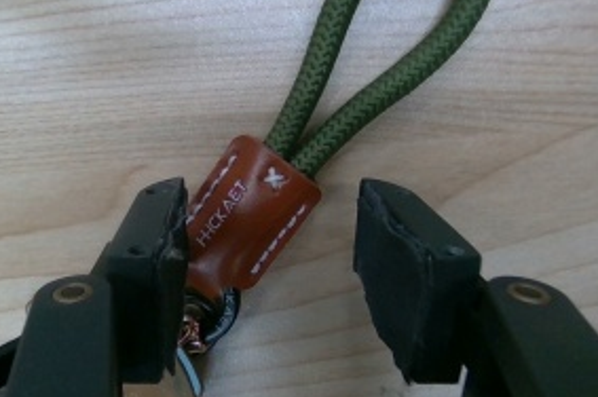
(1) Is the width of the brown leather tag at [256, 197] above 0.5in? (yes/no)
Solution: Yes.
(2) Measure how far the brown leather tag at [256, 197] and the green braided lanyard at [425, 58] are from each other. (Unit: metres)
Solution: About 0.048m.
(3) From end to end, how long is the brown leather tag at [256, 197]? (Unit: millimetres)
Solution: About 37mm.
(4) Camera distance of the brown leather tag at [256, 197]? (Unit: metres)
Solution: About 0.106m.
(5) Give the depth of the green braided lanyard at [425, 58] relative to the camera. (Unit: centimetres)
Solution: About 10.1cm.
